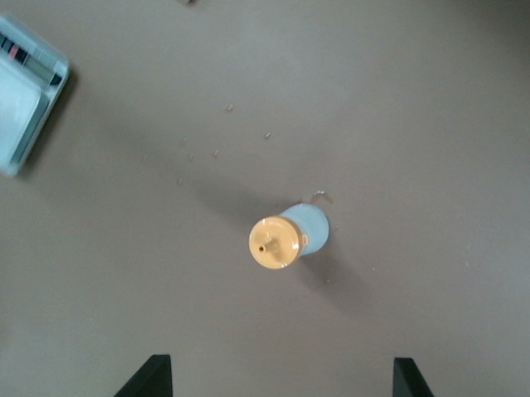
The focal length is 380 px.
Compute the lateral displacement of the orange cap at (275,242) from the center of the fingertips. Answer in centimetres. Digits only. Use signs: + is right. -2.3
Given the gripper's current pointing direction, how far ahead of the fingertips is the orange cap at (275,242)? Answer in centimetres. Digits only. 22.6
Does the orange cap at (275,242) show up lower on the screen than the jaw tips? no
